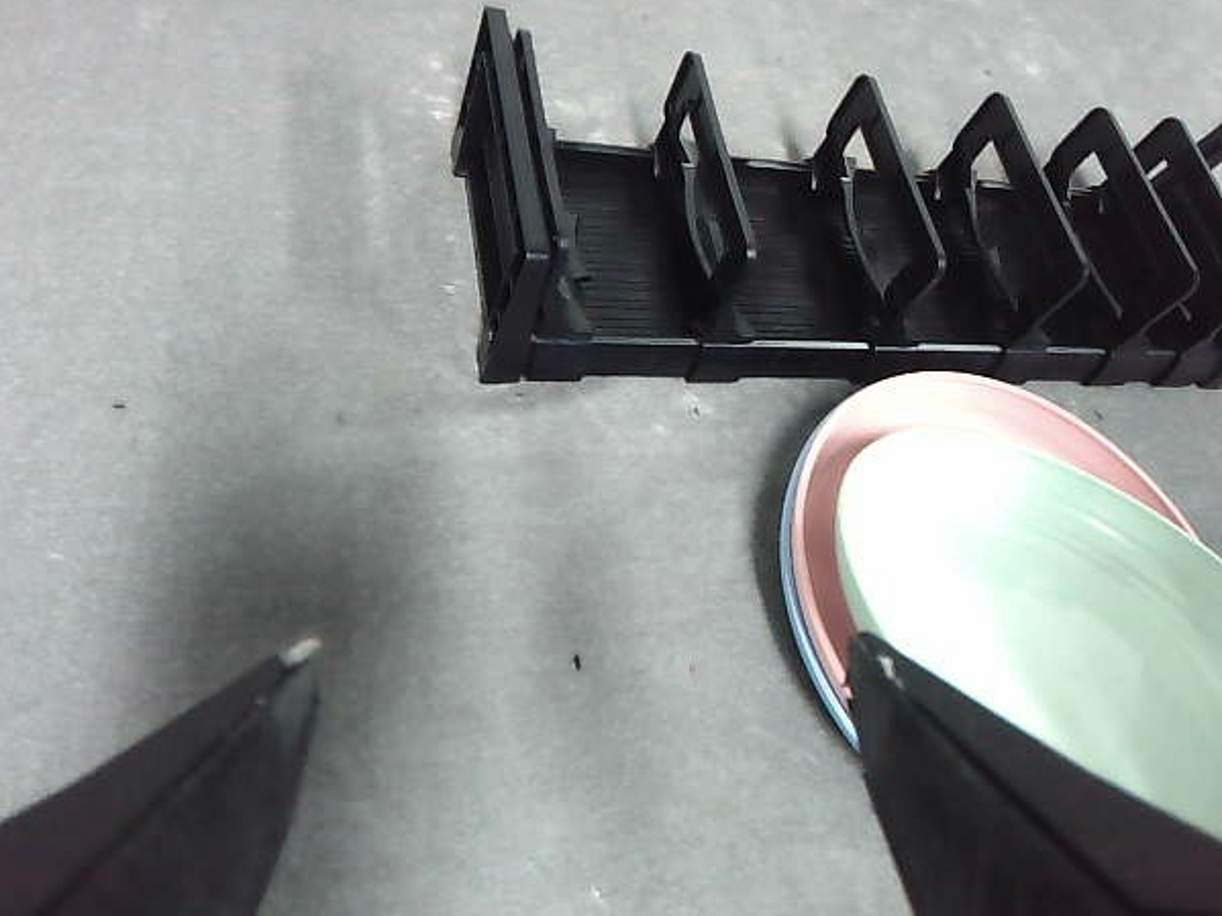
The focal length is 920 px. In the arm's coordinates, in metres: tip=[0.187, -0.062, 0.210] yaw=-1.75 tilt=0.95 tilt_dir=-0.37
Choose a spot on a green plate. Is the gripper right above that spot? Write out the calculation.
Green plate: pixel (1039, 584)
Going straight down, the gripper lands at: (421, 875)
Offset right in the picture ≈ 0.251 m
Offset up in the picture ≈ 0.122 m
Picture right, in the arm's axes = (cos(yaw), sin(yaw)) = (cos(-1.75), sin(-1.75)) = (-0.178, -0.984)
Picture up, in the arm's axes = (-sin(yaw), cos(yaw)) = (0.984, -0.178)
Move = offset right × picture right + offset up × picture up = 0.251 × (-0.178, -0.984) + 0.122 × (0.984, -0.178) = (0.075, -0.269) m
New position = tip + move = (0.187, -0.062) + (0.075, -0.269) = (0.262, -0.331) m
Length of the move = √(0.075² + (-0.269)²) = 0.279 m
Lined up (within 0.02 m)? 0.279 ≥ 0.02, so no
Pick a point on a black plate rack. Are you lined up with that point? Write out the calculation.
Black plate rack: pixel (833, 262)
Going straight down, the gripper lands at: (421, 875)
Offset right in the picture ≈ 0.168 m
Offset up in the picture ≈ 0.269 m
Picture right, in the arm's axes = (cos(yaw), sin(yaw)) = (cos(-1.75), sin(-1.75)) = (-0.178, -0.984)
Picture up, in the arm's axes = (-sin(yaw), cos(yaw)) = (0.984, -0.178)
Move = offset right × picture right + offset up × picture up = 0.168 × (-0.178, -0.984) + 0.269 × (0.984, -0.178) = (0.235, -0.213) m
New position = tip + move = (0.187, -0.062) + (0.235, -0.213) = (0.422, -0.275) m
Length of the move = √(0.235² + (-0.213)²) = 0.317 m
Lined up (within 0.02 m)? 0.317 ≥ 0.02, so no
